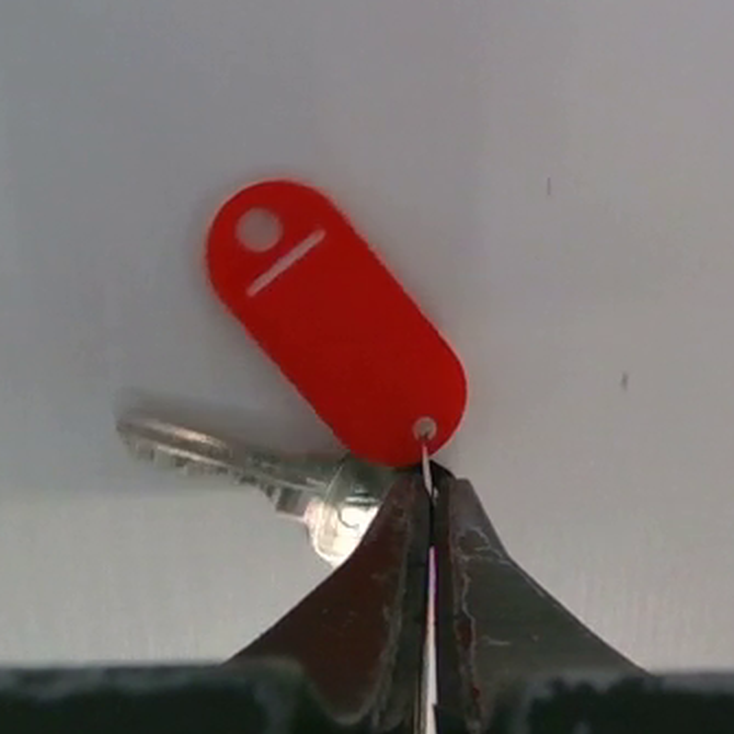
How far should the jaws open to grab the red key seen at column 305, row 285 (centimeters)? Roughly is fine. About 2 cm.
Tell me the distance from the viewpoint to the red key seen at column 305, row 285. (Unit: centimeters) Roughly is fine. 14 cm from the camera.
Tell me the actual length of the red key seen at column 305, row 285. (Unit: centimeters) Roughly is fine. Probably 5 cm.
